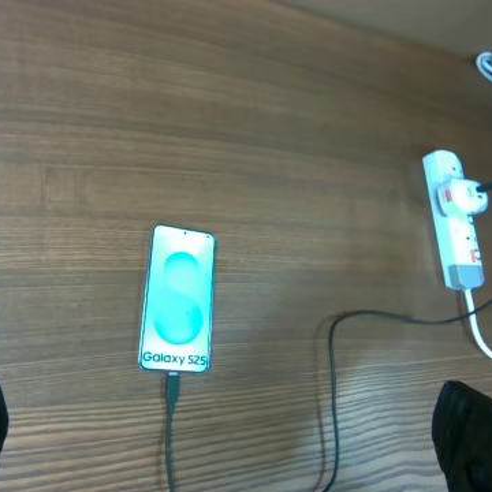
**Question:** If the photo is trimmed a little at a time from the top, which of the phone or the white adapter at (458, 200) gets cut off first?
**Answer:** the white adapter

**Question:** Of the white adapter and the phone, how many sit further left in the photo than the phone: one or none?
**Answer:** none

**Question:** If the white adapter were knocked directly away from the phone, would it slide toward the right or left edge of the picture?
**Answer:** right

